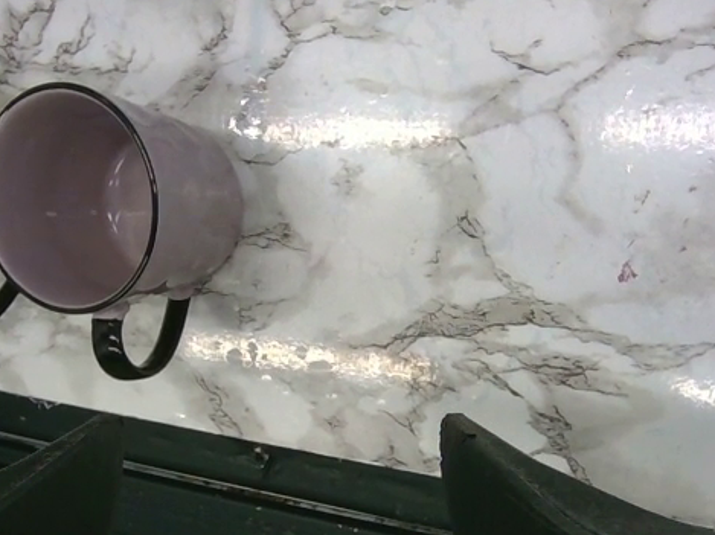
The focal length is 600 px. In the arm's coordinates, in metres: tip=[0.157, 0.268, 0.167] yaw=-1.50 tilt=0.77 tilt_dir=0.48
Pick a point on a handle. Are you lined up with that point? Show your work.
Handle: at (109, 329)
Going straight down, the gripper lands at: (404, 340)
Error right in the picture ≈ -0.109 m
Error up in the picture ≈ 0.012 m
Picture right, in the arm's axes = (cos(yaw), sin(yaw)) = (cos(-1.50), sin(-1.50)) = (0.071, -0.997)
Picture up, in the arm's axes = (-sin(yaw), cos(yaw)) = (0.997, 0.071)
Move = error right × picture right + error up × picture up = -0.109 × (0.071, -0.997) + 0.012 × (0.997, 0.071) = (0.004, 0.110) m
Target = tip + move = (0.157, 0.268) + (0.004, 0.110) = (0.161, 0.378) m
Distance to move = √(0.004² + 0.110²) = 0.110 m
Lined up (within 0.02 m)? 0.110 ≥ 0.02, so no
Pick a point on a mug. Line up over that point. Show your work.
Mug: at (112, 200)
Going straight down, the gripper lands at: (404, 340)
Error right in the picture ≈ -0.155 m
Error up in the picture ≈ 0.071 m
Picture right, in the arm's axes = (cos(yaw), sin(yaw)) = (cos(-1.50), sin(-1.50)) = (0.071, -0.997)
Picture up, in the arm's axes = (-sin(yaw), cos(yaw)) = (0.997, 0.071)
Move = error right × picture right + error up × picture up = -0.155 × (0.071, -0.997) + 0.071 × (0.997, 0.071) = (0.060, 0.160) m
Target = tip + move = (0.157, 0.268) + (0.060, 0.160) = (0.217, 0.428) m
Distance to move = √(0.060² + 0.160²) = 0.171 m
Lined up to begin with (within 0.02 m)? 0.171 ≥ 0.02, so no
